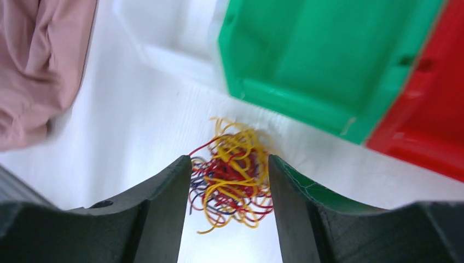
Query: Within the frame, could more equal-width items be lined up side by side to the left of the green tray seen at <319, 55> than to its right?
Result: yes
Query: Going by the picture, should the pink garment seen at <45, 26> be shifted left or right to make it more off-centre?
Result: left
